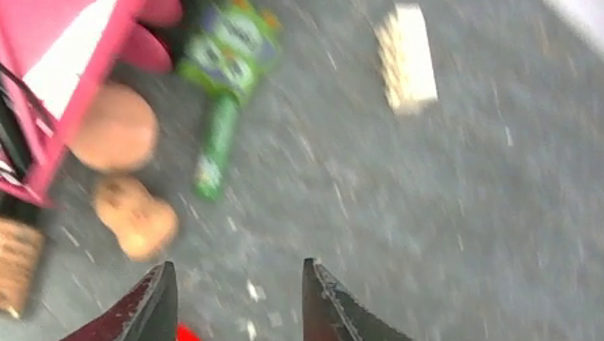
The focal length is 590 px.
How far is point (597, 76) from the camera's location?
1.674 ft

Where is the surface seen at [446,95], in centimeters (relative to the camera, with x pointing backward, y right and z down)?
(-46.1, 10.8, -5.6)

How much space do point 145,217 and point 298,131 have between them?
0.436 feet

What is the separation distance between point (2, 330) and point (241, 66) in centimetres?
22.5

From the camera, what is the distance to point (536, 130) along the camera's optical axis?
47.6cm

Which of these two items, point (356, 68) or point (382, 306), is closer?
point (382, 306)

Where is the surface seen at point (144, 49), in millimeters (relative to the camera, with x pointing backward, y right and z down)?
(-360, -98, -74)

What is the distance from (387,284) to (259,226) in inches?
3.82

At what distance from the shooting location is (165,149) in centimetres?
38.4

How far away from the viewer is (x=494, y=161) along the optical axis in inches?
17.97

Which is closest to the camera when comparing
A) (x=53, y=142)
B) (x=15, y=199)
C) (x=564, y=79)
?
(x=53, y=142)

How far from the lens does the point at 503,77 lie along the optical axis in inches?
18.96

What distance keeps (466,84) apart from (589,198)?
129mm

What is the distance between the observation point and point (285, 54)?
431 millimetres

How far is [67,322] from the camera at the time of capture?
33.5 centimetres

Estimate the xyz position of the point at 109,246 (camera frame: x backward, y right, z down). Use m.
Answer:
(-0.355, -0.121, 0.048)

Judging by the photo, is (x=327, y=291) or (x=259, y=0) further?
(x=259, y=0)

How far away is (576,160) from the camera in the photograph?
0.479 meters

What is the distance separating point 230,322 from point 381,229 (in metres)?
0.124

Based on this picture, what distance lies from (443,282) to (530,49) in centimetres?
21.1

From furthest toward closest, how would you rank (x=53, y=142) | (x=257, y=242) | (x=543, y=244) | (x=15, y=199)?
(x=543, y=244) → (x=257, y=242) → (x=15, y=199) → (x=53, y=142)

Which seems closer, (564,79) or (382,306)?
(382,306)

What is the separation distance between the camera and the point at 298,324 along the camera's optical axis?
0.377m
